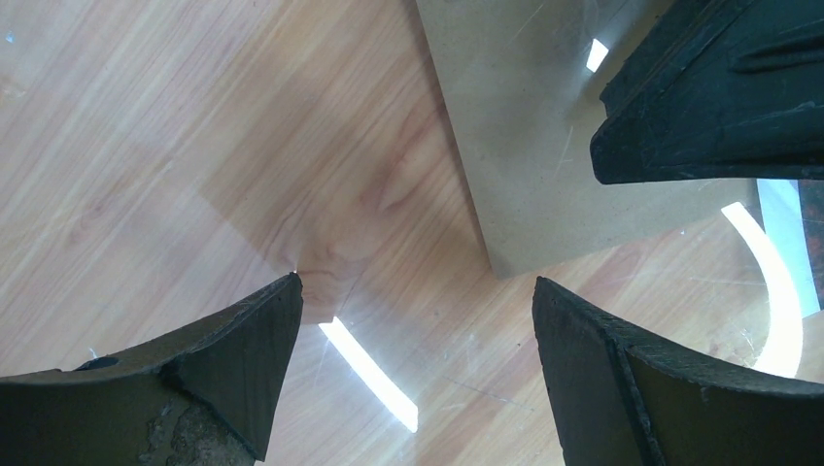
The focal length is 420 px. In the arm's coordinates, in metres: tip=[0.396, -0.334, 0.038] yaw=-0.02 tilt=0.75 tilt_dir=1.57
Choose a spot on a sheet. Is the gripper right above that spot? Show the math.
Sheet: at (525, 184)
Going straight down, the gripper lands at: (416, 271)
Gap right in the image ≈ 0.042 m
Gap up in the image ≈ 0.036 m
Image right, in the arm's axes = (cos(yaw), sin(yaw)) = (cos(-0.02), sin(-0.02)) = (1.000, -0.020)
Image up, in the arm's axes = (-sin(yaw), cos(yaw)) = (0.020, 1.000)
Move = gap right × image right + gap up × image up = 0.042 × (1.000, -0.020) + 0.036 × (0.020, 1.000) = (0.043, 0.035) m
Goal = tip + move = (0.396, -0.334) + (0.043, 0.035) = (0.439, -0.299) m
Distance to move = √(0.043² + 0.035²) = 0.055 m
Lined up (within 0.02 m)? 0.055 ≥ 0.02, so no
